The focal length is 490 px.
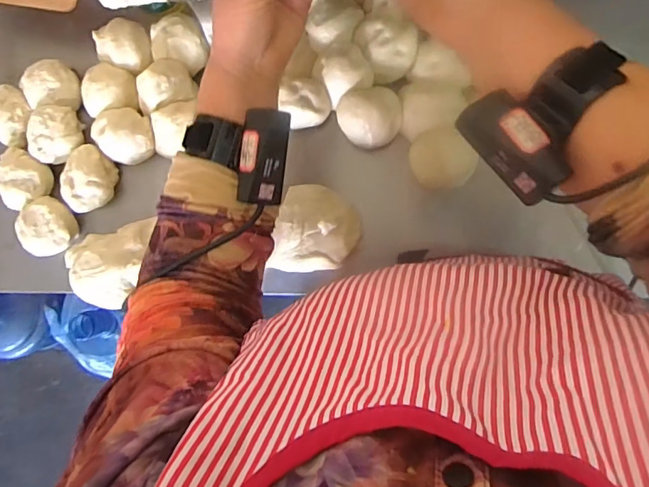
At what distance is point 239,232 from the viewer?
0.371m

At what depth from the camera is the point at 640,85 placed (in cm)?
28.4

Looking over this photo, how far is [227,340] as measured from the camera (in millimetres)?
332

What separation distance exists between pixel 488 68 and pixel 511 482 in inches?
9.73

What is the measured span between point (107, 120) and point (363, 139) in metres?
0.293

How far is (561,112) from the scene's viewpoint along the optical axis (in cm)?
29.5

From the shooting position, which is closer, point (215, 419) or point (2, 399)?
point (215, 419)

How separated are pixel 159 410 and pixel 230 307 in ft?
0.390

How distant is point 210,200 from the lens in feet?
1.207

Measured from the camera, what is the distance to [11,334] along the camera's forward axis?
3.653 ft

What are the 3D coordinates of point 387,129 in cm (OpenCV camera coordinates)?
(6.8, -12.4, 53.4)

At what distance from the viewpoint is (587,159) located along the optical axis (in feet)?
0.961

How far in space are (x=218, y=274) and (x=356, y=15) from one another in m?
0.335

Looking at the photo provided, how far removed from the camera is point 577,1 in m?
0.552

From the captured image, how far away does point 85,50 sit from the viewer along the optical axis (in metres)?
0.635

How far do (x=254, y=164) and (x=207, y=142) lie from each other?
50 millimetres

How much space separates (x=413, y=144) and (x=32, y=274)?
54.3 centimetres

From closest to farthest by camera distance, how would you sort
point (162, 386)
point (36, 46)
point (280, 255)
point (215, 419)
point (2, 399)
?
point (215, 419)
point (162, 386)
point (280, 255)
point (36, 46)
point (2, 399)

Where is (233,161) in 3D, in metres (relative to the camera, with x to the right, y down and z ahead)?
(-0.070, -0.063, 0.373)

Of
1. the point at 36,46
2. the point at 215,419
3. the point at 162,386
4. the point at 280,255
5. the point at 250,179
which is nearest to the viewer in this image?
the point at 215,419

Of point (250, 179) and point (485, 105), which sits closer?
point (485, 105)

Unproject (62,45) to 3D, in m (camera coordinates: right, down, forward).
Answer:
(-0.342, -0.258, 0.626)
